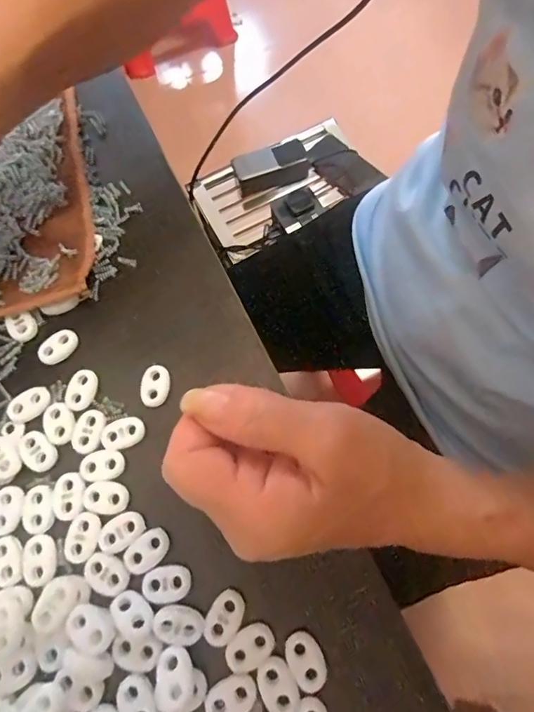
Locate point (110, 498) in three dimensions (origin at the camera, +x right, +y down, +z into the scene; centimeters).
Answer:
(-7.9, 7.0, 24.7)

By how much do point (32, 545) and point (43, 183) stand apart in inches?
8.52

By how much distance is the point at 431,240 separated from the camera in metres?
0.327

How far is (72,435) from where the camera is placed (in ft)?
0.840

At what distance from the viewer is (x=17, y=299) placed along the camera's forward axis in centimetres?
27.8

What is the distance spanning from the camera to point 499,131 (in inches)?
8.55

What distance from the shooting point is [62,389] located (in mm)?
266

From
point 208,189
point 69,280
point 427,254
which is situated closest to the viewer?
point 69,280

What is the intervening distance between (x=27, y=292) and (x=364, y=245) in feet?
0.907

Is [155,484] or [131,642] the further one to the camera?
[155,484]

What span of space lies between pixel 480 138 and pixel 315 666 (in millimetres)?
271

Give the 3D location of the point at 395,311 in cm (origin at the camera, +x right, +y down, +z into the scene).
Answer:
(10.2, -3.7, 36.0)

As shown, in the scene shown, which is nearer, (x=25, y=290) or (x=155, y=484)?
(x=155, y=484)

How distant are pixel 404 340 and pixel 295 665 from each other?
22.0cm

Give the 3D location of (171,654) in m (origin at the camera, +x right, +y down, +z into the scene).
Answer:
(-0.042, 0.129, 0.223)

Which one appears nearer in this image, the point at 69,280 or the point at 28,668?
the point at 28,668

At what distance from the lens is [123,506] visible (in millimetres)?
246

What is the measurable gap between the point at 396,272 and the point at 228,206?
51.9 centimetres

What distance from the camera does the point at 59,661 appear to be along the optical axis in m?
0.228

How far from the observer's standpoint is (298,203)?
0.728 metres

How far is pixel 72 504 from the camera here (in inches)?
9.72

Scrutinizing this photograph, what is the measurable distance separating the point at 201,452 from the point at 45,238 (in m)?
0.194

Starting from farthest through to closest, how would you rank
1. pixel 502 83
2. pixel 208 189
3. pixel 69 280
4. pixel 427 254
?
pixel 208 189, pixel 427 254, pixel 69 280, pixel 502 83
